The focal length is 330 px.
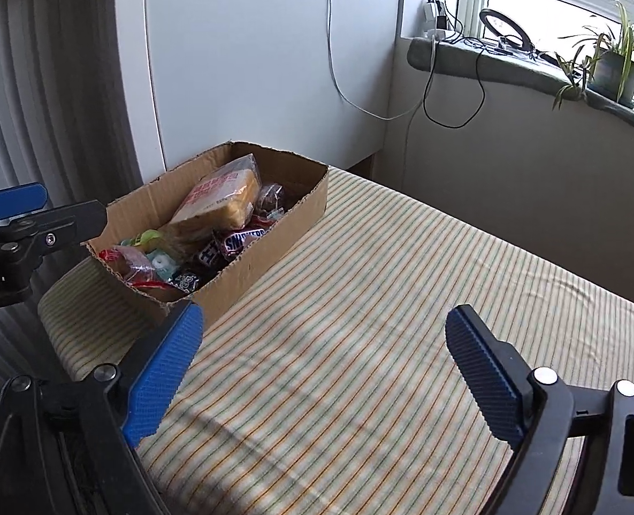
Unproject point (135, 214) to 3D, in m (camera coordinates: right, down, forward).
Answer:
(-0.205, -0.043, 0.330)

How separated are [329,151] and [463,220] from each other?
386 mm

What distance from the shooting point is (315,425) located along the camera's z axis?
21.6 centimetres

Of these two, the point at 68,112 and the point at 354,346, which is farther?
the point at 68,112

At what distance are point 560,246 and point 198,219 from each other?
2.509 feet

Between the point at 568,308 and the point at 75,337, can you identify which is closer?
the point at 75,337

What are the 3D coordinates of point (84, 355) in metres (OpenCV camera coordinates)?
(-0.207, 0.096, 0.234)

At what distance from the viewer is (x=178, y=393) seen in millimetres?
224

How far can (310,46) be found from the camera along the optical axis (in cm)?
46.6

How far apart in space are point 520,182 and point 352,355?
24.23 inches

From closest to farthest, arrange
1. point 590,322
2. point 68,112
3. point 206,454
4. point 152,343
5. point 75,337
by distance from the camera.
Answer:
point 152,343
point 206,454
point 75,337
point 590,322
point 68,112

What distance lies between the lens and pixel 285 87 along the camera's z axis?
0.476 meters

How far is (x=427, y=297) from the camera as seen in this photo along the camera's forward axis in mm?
312

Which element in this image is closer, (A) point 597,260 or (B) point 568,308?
(B) point 568,308

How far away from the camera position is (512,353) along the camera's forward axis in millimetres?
79

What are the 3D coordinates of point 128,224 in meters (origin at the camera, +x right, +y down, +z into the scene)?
(-0.211, -0.032, 0.326)

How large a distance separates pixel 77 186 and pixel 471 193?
2.660 ft

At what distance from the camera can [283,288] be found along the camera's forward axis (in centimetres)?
31.4

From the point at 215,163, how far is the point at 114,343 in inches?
10.59

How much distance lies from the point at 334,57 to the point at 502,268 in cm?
46.3

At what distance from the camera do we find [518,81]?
1.715ft

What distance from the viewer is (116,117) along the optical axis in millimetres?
333

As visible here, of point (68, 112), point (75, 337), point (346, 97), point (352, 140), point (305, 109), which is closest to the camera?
point (75, 337)
